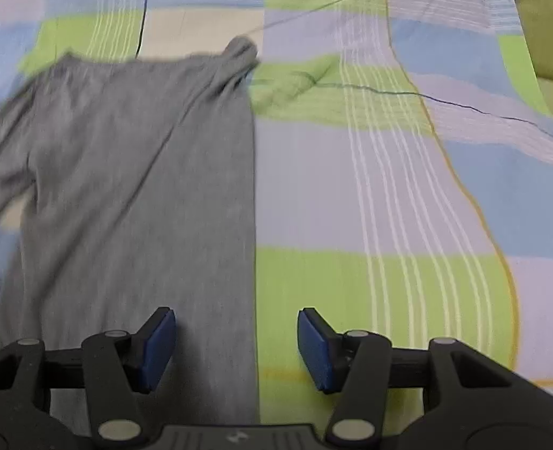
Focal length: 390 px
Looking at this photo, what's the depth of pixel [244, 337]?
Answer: 183 millimeters.
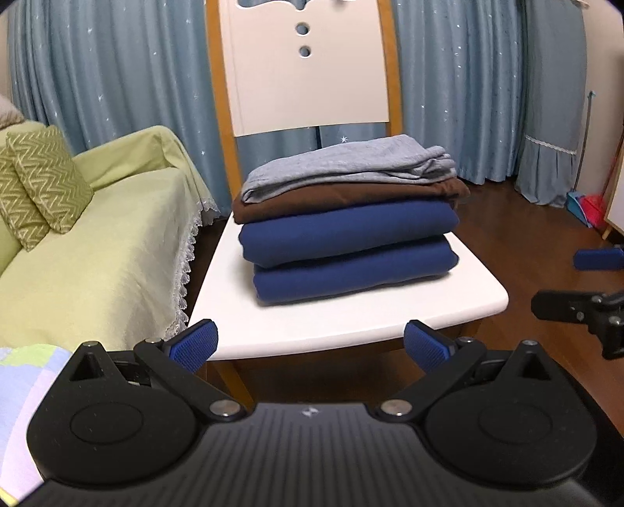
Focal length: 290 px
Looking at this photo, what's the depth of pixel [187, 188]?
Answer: 923 millimeters.
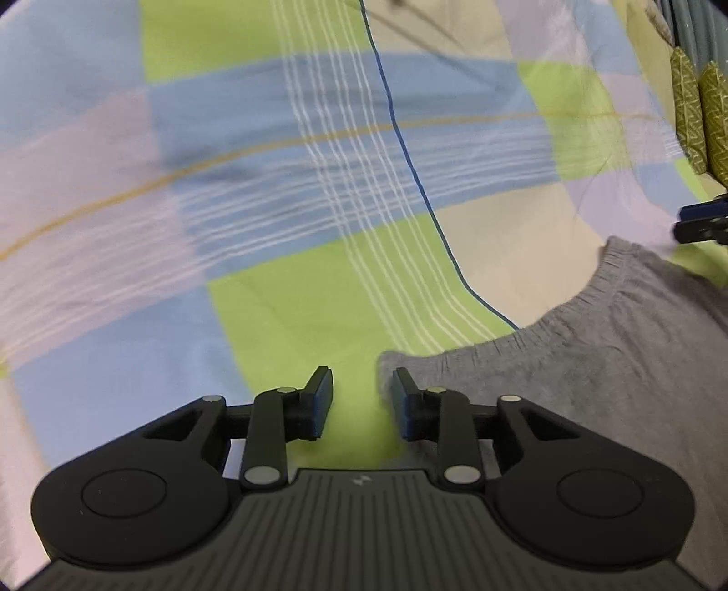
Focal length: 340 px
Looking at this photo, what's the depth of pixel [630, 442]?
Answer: 130 millimeters.
